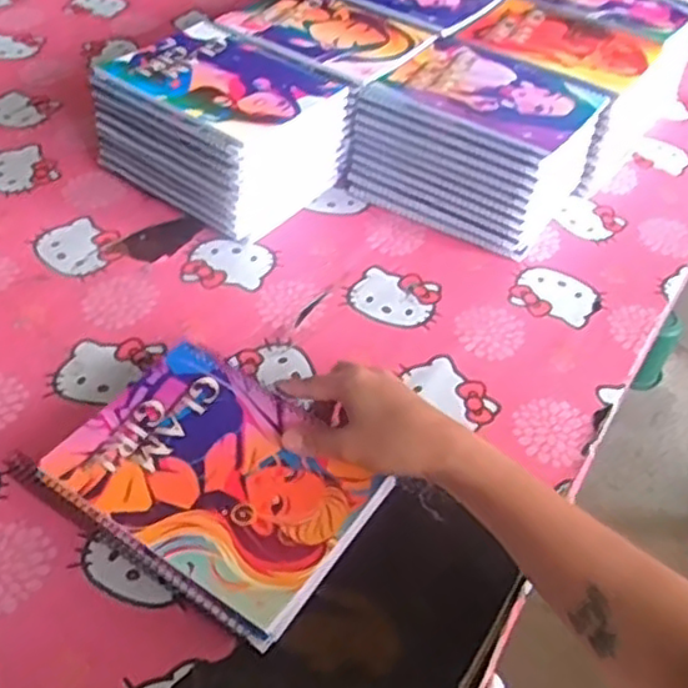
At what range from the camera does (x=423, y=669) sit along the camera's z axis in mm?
491

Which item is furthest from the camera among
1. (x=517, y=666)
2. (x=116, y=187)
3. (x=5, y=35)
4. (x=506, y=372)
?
(x=517, y=666)

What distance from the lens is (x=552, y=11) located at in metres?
0.937

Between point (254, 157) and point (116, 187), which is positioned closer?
point (254, 157)

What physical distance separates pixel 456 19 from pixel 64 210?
1.638ft

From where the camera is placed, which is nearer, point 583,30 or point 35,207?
point 35,207

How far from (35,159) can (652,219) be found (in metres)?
0.680

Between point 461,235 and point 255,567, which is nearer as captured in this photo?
point 255,567

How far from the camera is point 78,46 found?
105.7cm

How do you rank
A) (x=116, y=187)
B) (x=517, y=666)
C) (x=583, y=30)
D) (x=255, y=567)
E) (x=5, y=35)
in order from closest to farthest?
(x=255, y=567)
(x=116, y=187)
(x=583, y=30)
(x=5, y=35)
(x=517, y=666)

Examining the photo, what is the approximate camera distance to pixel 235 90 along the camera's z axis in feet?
2.464

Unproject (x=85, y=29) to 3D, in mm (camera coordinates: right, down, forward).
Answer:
(-365, -445, 1095)

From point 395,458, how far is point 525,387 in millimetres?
201

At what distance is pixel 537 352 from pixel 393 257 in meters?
0.171

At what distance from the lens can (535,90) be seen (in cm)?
79.3

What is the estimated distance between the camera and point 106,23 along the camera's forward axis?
111.3cm

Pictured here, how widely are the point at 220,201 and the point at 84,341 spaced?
18.2 cm

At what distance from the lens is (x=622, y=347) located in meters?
0.709

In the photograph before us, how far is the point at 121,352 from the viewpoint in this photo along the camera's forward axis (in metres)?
0.658

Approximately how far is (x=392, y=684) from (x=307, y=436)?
0.167 m

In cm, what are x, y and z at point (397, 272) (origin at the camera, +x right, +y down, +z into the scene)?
(5.2, -6.9, 75.5)

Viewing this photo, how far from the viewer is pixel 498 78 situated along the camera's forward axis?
0.802 meters

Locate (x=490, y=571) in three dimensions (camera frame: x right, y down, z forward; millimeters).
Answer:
(98, 152, 530)
